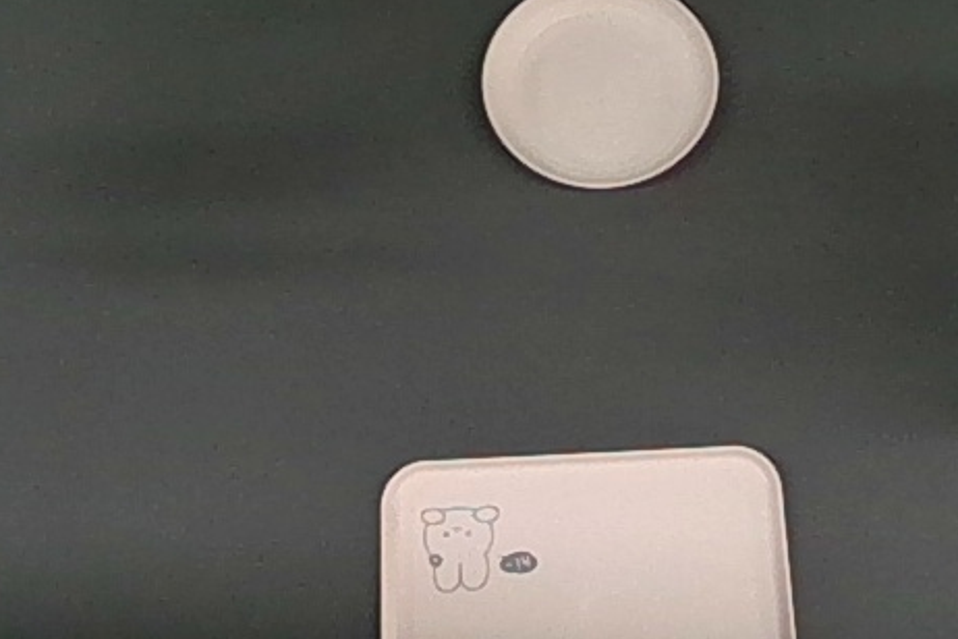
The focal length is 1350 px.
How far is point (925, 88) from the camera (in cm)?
114.3
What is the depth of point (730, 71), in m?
1.145
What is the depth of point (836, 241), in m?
1.100
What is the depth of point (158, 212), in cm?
113.2
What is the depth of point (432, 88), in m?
1.163
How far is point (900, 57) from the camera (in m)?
1.152
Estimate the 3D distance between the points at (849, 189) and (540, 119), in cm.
26.3
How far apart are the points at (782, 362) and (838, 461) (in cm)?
8.7
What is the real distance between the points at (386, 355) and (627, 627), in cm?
28.1
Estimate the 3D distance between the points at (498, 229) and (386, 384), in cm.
15.6
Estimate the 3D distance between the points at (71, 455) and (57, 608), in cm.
11.7
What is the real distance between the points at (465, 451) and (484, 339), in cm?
9.2
